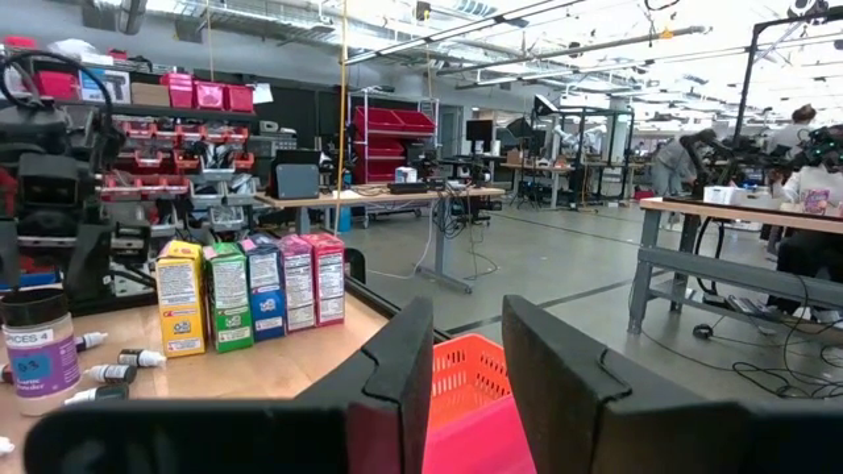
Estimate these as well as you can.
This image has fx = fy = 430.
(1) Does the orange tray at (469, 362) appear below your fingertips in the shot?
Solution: yes
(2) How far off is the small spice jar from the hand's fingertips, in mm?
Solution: 442 millimeters
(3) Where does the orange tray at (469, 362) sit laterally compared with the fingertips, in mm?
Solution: 38 millimeters right
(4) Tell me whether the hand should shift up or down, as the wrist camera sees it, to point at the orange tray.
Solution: down
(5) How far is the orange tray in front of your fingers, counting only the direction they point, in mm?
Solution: 285 millimeters
